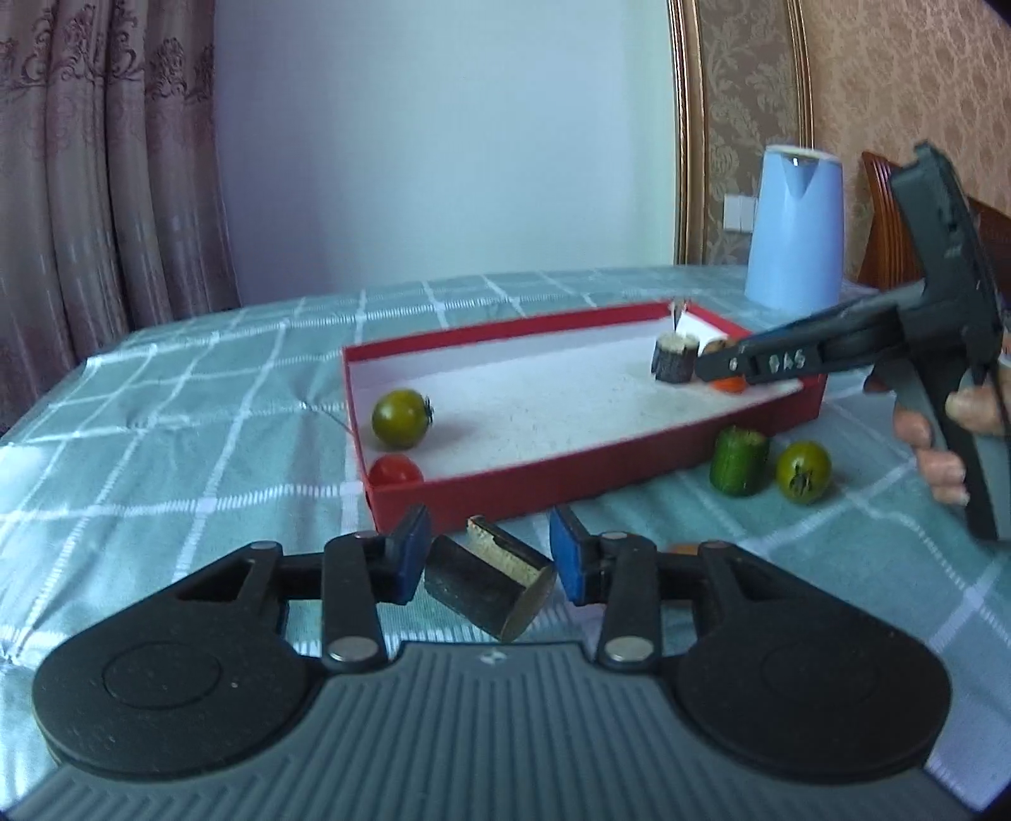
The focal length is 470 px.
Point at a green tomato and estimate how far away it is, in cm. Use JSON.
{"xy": [402, 417], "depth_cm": 26.2}
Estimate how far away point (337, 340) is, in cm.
45.2
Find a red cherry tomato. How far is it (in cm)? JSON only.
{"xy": [391, 468], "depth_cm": 22.0}
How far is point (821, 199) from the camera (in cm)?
45.9
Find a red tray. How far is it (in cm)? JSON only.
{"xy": [549, 408], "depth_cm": 31.3}
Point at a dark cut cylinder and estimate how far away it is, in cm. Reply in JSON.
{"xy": [496, 580], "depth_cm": 13.1}
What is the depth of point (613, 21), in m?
0.874
